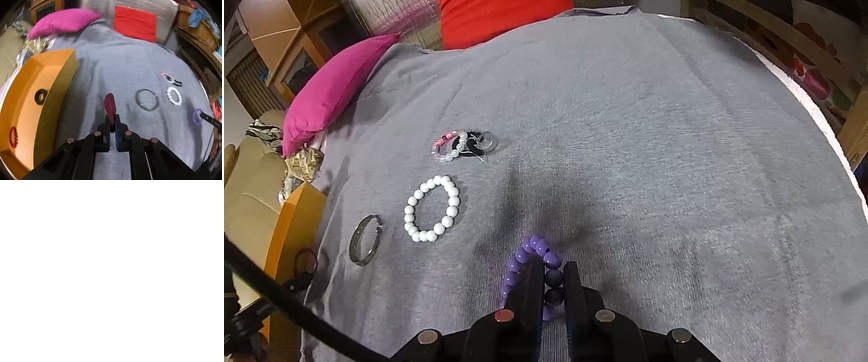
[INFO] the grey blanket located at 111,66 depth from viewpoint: 10.1 in.
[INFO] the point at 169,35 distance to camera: 25.1 in.
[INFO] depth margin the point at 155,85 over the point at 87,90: 1.3 in.
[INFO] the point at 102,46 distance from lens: 13.2 in.
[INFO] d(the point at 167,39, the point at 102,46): 36.1 in.
